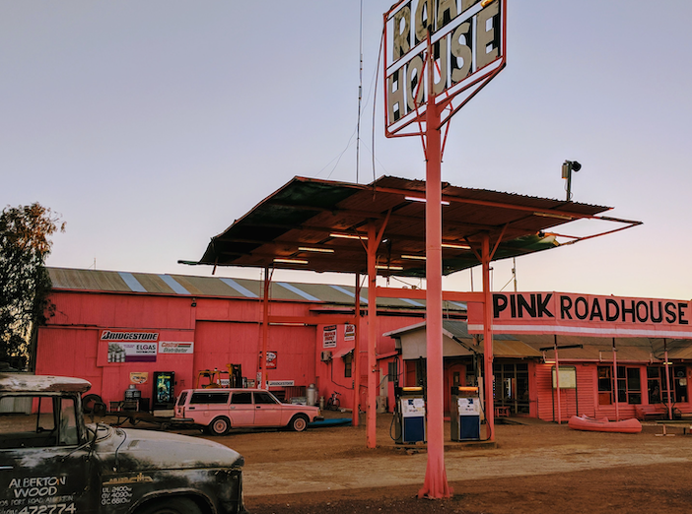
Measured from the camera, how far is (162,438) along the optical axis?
7.88 meters

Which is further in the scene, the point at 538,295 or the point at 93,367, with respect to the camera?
the point at 93,367

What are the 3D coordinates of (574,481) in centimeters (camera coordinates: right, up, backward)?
(438, -433, -1267)

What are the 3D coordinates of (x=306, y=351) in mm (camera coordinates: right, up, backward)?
(-2338, -5605, -40372)

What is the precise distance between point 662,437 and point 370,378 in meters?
10.6

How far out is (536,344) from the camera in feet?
98.9

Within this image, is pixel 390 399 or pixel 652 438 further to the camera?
pixel 390 399

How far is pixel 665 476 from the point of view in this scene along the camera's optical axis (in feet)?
43.7

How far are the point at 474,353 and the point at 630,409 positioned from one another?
28.7 ft

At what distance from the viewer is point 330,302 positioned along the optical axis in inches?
1634

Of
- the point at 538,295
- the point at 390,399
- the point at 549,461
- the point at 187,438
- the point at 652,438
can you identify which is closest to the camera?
the point at 187,438

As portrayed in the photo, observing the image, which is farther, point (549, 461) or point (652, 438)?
point (652, 438)

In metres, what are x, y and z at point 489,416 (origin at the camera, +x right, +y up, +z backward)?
(4.26, -4.72, -19.74)

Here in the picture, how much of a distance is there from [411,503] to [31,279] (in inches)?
1134

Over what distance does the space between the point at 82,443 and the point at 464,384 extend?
84.7 ft

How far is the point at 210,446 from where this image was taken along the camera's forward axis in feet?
26.1

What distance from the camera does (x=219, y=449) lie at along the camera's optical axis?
7950 millimetres

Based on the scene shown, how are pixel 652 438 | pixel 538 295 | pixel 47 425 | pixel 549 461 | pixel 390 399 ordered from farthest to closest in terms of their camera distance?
pixel 390 399 > pixel 538 295 > pixel 652 438 > pixel 549 461 > pixel 47 425

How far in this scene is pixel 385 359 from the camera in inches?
1453

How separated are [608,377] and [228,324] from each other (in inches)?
809

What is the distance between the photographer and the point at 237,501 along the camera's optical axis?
7.63m

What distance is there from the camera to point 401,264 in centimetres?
2820

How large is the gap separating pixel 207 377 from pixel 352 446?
18622 mm
